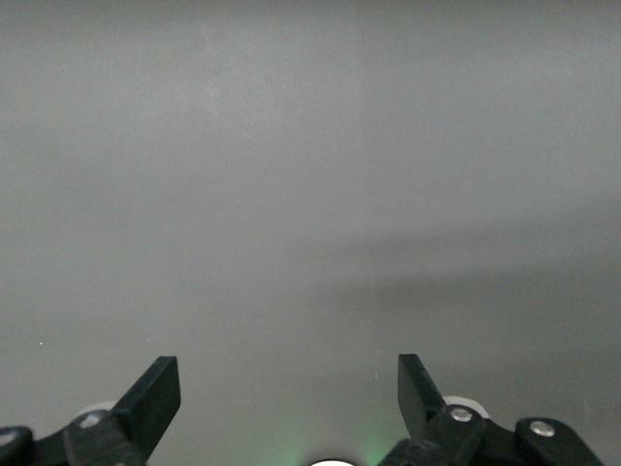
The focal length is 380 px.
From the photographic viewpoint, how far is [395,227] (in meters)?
0.578

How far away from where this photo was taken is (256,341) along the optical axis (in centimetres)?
62.6

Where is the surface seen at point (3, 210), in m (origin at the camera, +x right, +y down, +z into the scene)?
(-0.487, -0.042, 0.585)

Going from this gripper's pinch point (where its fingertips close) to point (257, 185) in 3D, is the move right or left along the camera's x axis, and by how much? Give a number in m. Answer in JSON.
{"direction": "left", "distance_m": 0.074}

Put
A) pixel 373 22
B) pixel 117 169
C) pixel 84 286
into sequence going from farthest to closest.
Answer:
pixel 84 286, pixel 117 169, pixel 373 22

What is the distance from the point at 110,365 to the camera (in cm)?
64.3

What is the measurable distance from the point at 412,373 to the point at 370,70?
0.491 m

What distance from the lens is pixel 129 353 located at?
637 millimetres

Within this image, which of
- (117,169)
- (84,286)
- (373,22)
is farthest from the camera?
(84,286)

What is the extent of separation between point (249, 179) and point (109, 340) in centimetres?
36.8

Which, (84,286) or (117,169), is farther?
(84,286)

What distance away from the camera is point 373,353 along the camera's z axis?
2.054ft

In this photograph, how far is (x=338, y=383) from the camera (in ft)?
2.100

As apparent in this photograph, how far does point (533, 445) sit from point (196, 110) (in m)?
0.560

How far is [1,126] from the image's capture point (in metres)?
0.557

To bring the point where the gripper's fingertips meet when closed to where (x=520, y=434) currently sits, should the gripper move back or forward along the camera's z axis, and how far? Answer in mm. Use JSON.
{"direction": "back", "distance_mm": 68}

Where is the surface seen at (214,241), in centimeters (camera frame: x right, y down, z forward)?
(-15.5, 0.6, 59.0)

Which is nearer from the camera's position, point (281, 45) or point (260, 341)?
point (281, 45)

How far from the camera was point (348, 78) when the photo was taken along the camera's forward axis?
532 mm

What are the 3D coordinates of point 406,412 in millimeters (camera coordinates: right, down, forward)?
(34, 64, 136)

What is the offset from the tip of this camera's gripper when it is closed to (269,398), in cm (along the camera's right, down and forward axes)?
(-6.6, 21.7, 48.5)

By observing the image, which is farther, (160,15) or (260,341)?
(260,341)

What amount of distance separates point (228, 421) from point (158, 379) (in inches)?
23.85

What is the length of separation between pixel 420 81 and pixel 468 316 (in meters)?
0.371

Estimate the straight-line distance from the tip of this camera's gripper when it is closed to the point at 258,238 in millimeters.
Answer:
434

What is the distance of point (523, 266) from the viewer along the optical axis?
1.927ft
